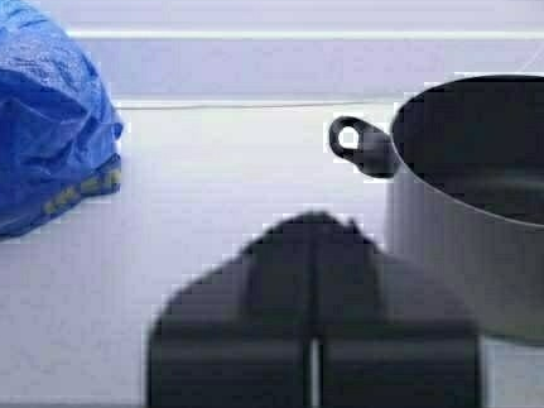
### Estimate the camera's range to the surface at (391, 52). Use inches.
41.6 inches.

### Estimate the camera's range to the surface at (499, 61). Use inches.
41.6 inches.

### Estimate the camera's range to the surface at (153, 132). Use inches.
40.8 inches.

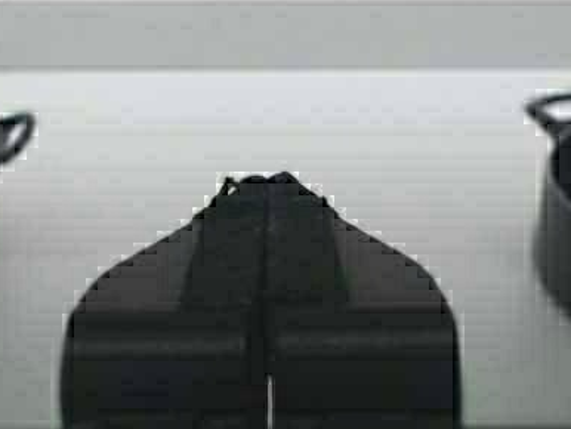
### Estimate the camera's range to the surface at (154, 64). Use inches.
41.5 inches.

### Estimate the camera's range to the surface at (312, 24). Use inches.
40.2 inches.

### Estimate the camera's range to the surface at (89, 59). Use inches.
41.4 inches.

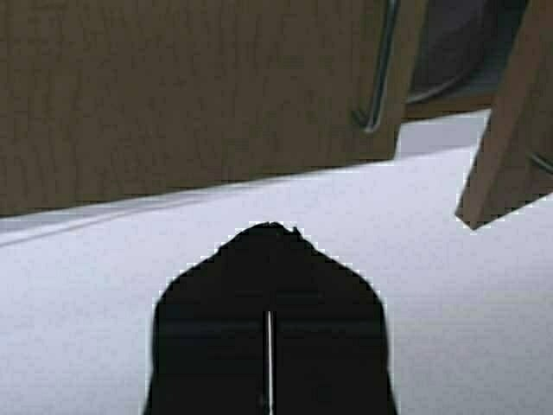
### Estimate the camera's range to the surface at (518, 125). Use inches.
14.0 inches.

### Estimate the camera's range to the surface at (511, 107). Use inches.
13.9 inches.

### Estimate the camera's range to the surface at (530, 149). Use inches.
14.9 inches.

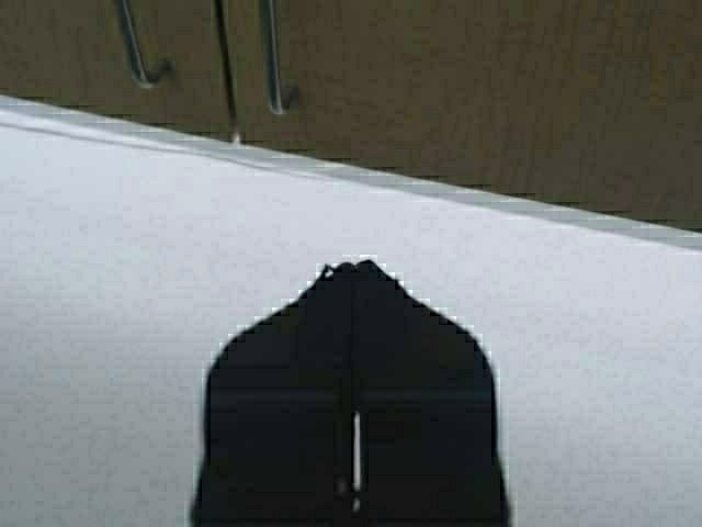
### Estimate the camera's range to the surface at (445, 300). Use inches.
28.0 inches.

